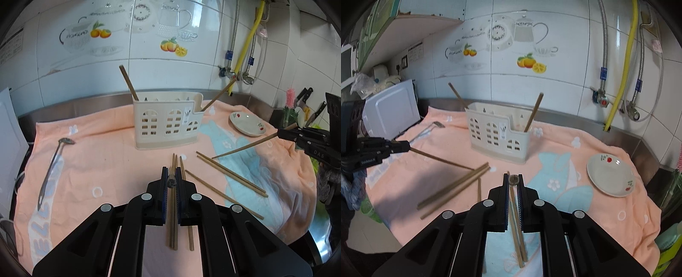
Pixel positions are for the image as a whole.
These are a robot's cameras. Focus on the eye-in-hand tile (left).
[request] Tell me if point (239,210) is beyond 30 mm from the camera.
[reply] Yes
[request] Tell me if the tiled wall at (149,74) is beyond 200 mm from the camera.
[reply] Yes
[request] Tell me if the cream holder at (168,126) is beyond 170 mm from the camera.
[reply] Yes
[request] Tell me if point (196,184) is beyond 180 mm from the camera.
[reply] Yes
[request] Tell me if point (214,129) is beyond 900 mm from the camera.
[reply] No
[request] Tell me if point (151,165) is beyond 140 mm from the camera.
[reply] Yes
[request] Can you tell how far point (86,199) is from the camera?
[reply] 210 mm.
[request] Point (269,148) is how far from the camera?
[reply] Estimated at 417 mm.
